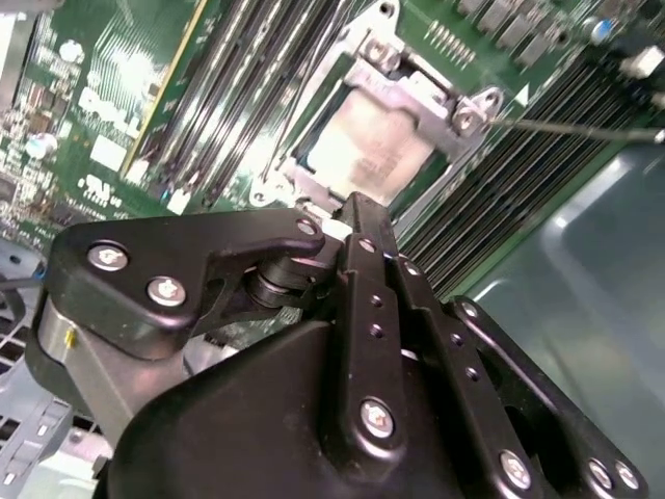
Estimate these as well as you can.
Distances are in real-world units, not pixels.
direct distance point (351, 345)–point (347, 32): 13 cm
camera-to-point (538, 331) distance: 17 cm
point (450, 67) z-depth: 16 cm
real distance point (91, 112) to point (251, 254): 13 cm
